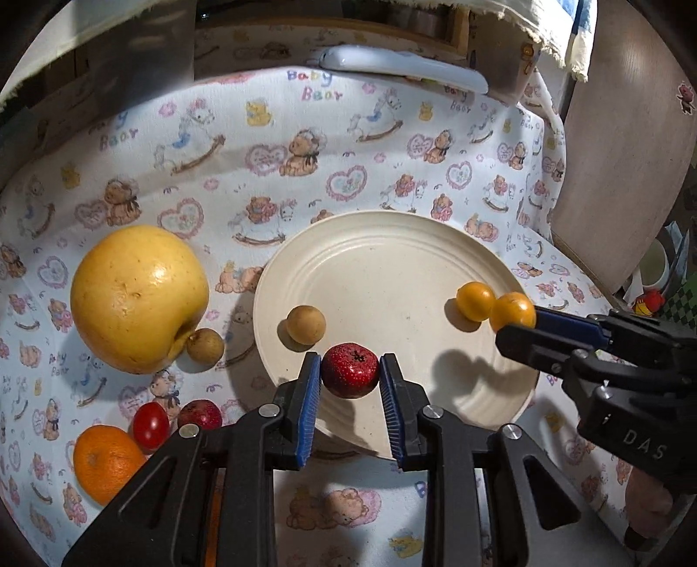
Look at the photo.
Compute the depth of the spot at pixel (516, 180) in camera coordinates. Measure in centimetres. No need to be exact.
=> Looks like 26 centimetres.
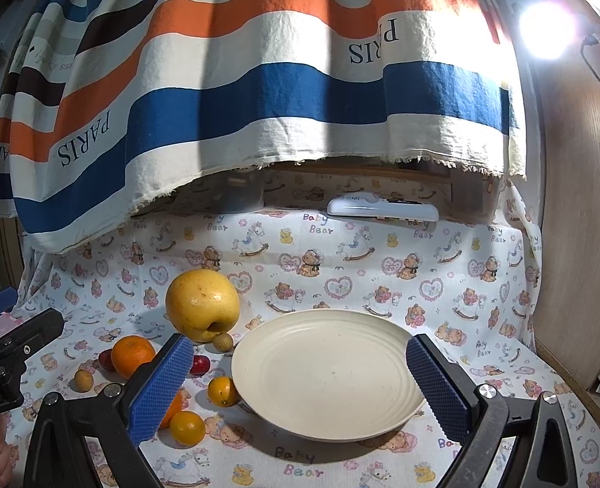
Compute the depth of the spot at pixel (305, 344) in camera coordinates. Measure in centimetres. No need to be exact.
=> Looks like 28 centimetres.
